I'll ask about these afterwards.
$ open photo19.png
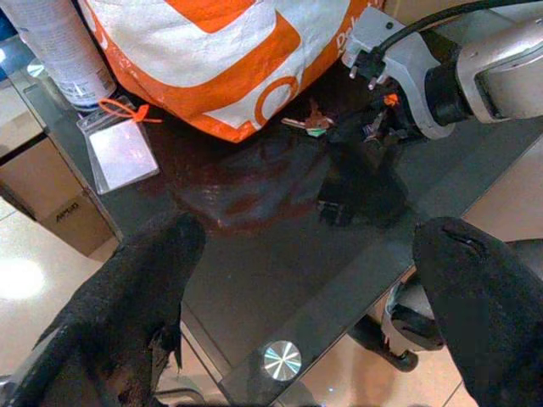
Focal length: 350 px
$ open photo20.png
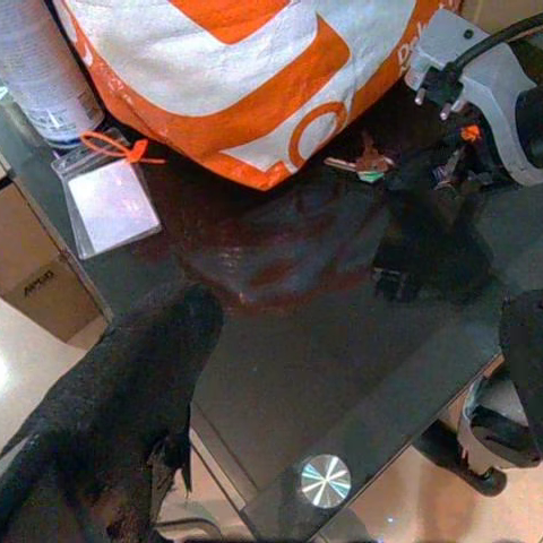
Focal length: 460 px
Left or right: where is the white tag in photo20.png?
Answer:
left
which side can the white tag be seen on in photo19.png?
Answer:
left
